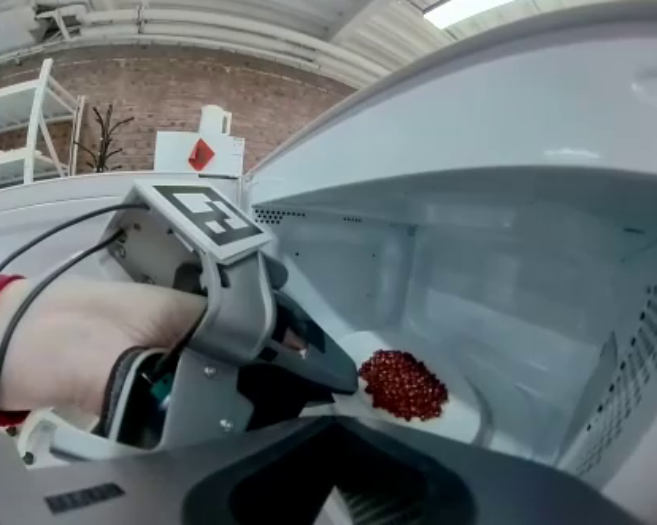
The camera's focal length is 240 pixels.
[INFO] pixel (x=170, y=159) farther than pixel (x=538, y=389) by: 94.4cm
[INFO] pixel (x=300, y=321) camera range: 13.4cm
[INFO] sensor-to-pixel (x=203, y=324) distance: 7.4cm
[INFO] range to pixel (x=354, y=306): 34.5cm
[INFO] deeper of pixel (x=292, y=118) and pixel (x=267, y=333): pixel (x=292, y=118)
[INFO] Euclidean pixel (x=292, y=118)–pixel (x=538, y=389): 235.3cm
